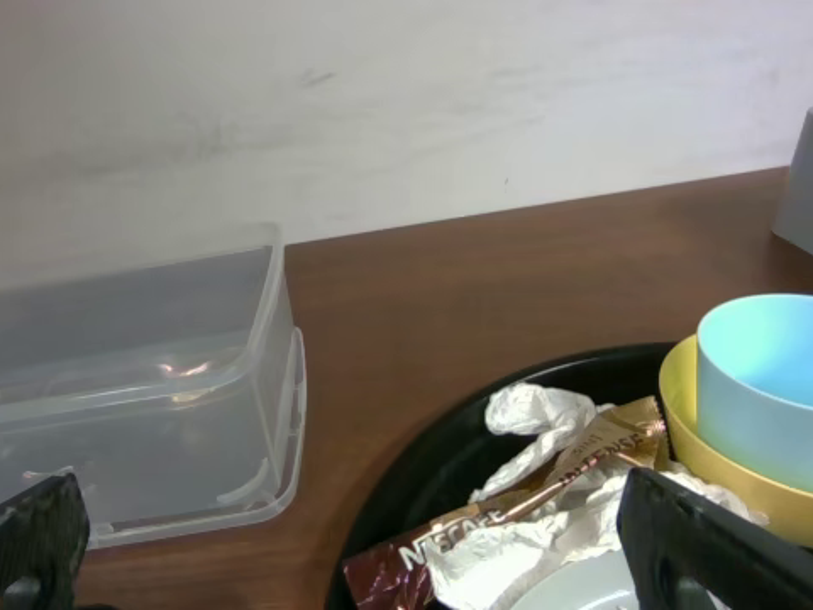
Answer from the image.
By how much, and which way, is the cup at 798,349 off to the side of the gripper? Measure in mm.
Roughly 202 mm to the right for the cup at 798,349.
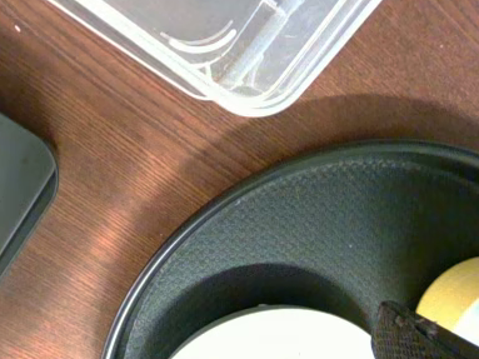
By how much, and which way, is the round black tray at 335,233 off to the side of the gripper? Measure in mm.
Roughly 105 mm to the right for the round black tray at 335,233.
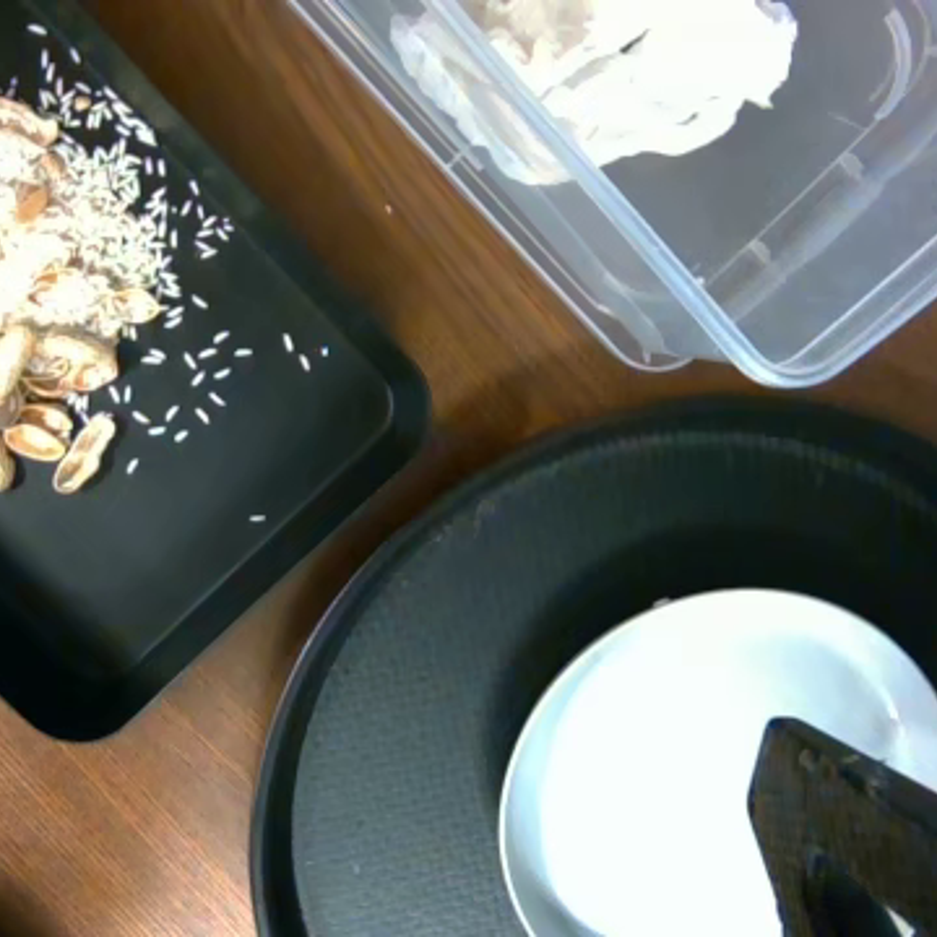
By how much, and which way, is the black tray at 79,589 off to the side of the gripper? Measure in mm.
Roughly 108 mm to the left for the black tray at 79,589.
